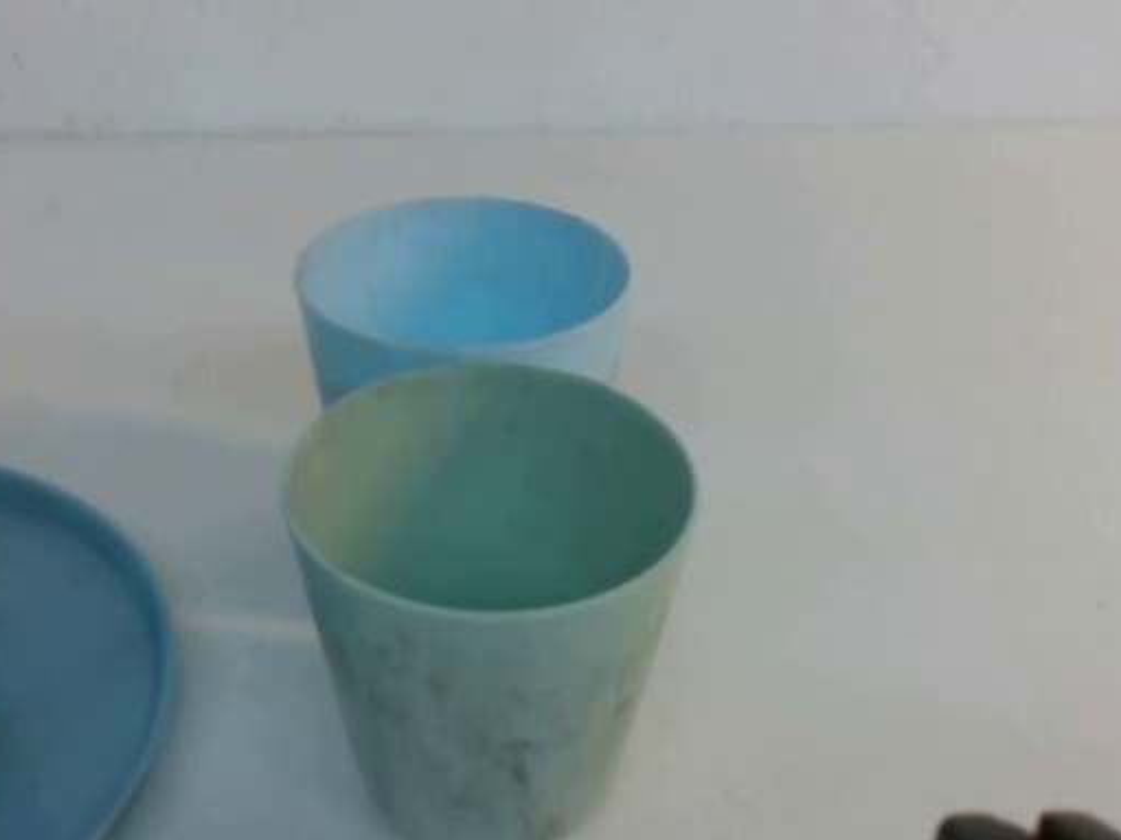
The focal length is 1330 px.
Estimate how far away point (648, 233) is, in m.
0.51
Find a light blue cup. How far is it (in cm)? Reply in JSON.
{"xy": [459, 288], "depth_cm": 33.4}
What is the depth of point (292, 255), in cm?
48.9
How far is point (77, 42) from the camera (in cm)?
53.3
